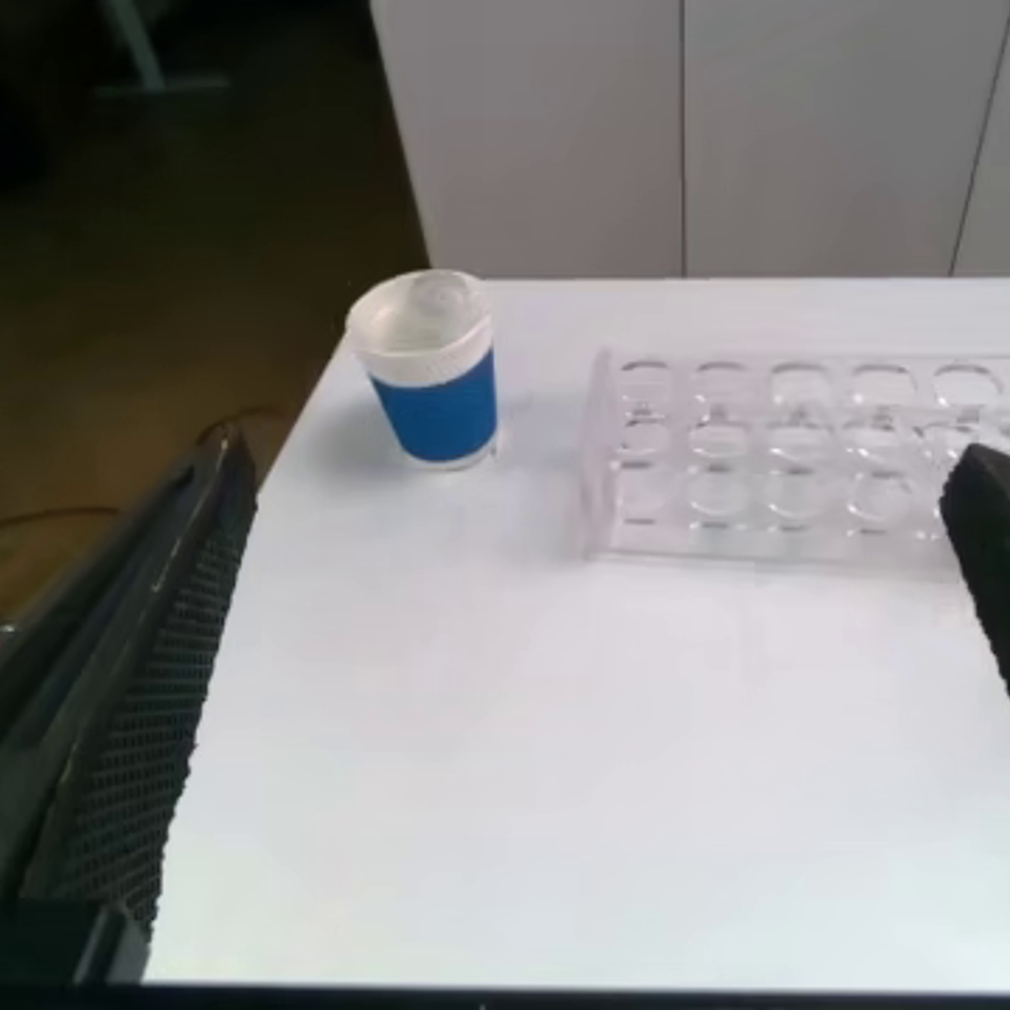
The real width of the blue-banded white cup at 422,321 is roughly 2.5 in.
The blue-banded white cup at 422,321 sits 19.0 in from the camera.
